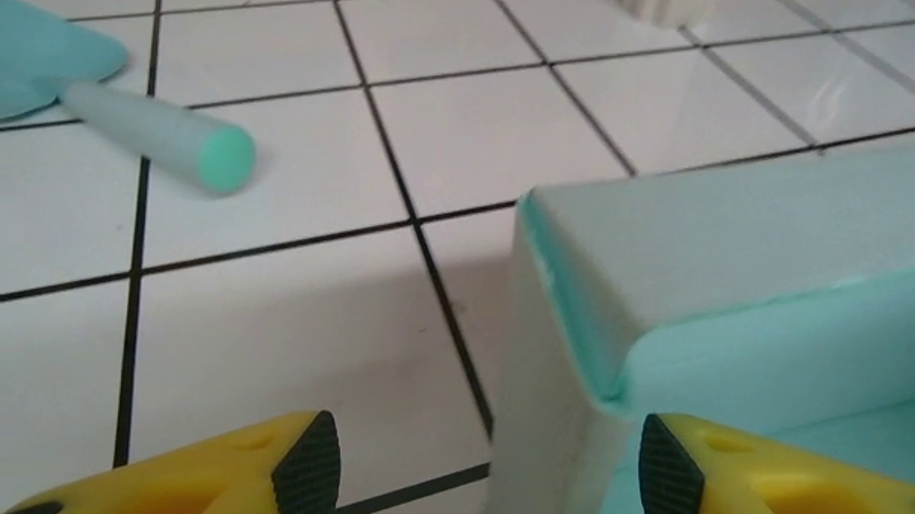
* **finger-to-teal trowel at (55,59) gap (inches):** 11.5
